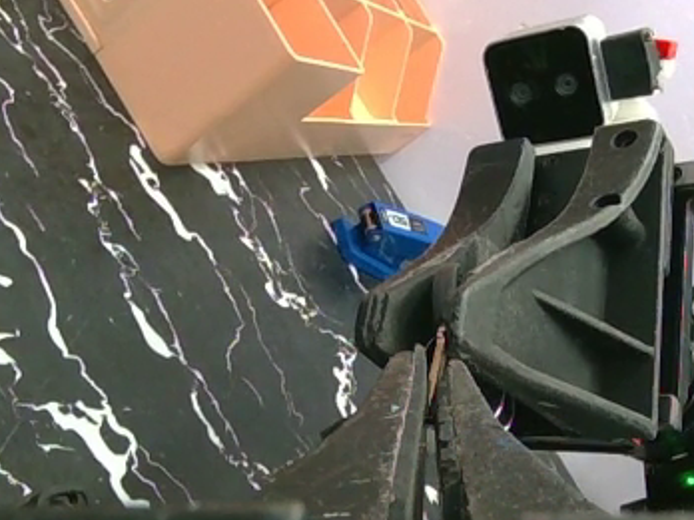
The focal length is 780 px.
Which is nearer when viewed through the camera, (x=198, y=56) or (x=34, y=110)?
(x=34, y=110)

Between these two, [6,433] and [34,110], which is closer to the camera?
[6,433]

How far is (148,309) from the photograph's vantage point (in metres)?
0.33

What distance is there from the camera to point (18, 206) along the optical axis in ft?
1.00

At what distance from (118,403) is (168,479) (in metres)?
0.03

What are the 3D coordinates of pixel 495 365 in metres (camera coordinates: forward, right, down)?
(0.168, 0.033, 0.023)

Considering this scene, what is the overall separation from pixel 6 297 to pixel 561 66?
0.21 meters

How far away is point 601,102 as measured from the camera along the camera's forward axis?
0.28 meters

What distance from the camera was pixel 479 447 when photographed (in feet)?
0.32

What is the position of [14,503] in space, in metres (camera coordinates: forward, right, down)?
(0.237, -0.096, 0.071)

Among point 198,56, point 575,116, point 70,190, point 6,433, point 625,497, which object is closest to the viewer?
point 6,433

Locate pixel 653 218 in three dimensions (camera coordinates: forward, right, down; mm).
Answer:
(225, 92, -13)

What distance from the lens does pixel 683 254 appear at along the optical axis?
234mm

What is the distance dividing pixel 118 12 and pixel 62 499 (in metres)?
0.24

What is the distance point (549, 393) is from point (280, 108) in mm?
270

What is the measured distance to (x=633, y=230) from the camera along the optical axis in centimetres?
22.0

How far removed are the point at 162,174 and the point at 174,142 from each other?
0.02 m

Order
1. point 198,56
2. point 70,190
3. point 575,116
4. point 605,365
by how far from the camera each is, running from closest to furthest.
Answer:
1. point 605,365
2. point 575,116
3. point 70,190
4. point 198,56

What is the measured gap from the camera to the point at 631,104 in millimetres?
280

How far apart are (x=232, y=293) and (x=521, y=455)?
0.977 feet

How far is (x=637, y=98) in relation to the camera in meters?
0.28

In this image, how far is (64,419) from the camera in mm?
267

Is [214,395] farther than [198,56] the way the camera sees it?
No
